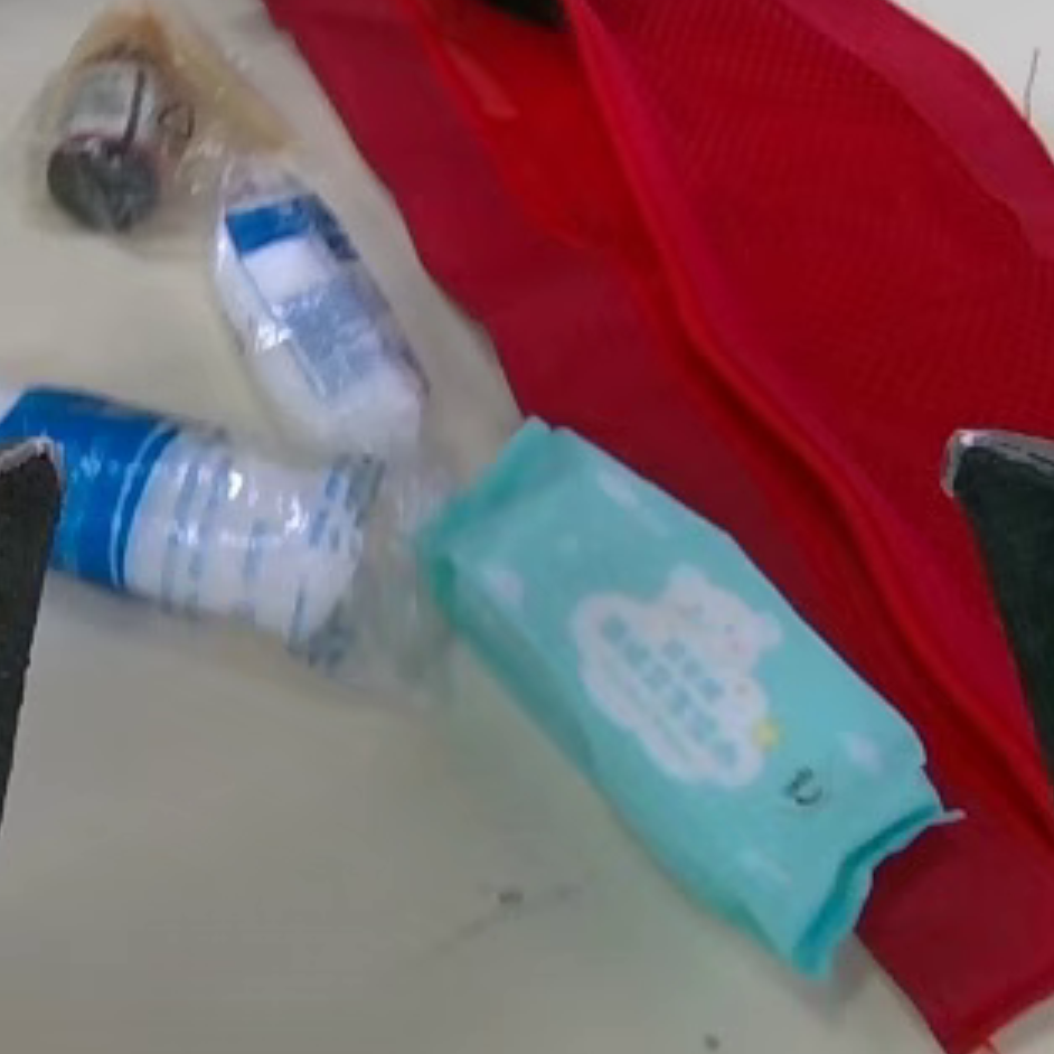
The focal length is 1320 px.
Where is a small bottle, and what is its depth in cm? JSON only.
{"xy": [179, 518], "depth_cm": 23.3}
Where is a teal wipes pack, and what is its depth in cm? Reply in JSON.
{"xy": [760, 770], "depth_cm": 21.1}
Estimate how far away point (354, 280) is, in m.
0.284
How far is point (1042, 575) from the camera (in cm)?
9.0
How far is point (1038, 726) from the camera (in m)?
0.091
